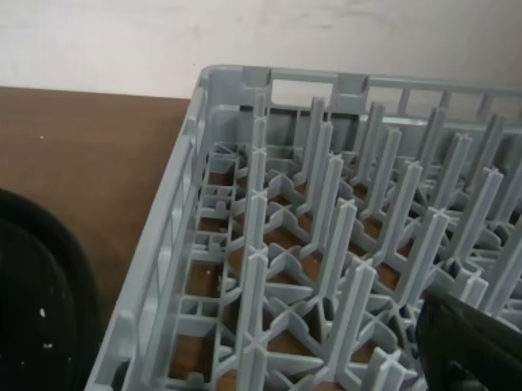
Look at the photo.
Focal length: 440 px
Question: After going 40 cm forward, am I still short of the grey rack at pixel 413,186?
Answer: no

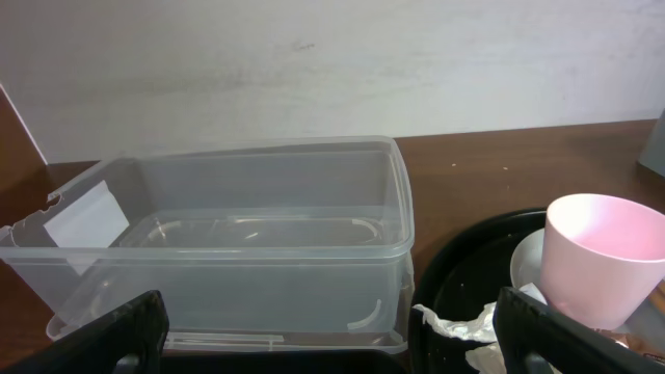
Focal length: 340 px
Question: After going 4.3 cm forward, am I still short of the pink cup?
Answer: yes

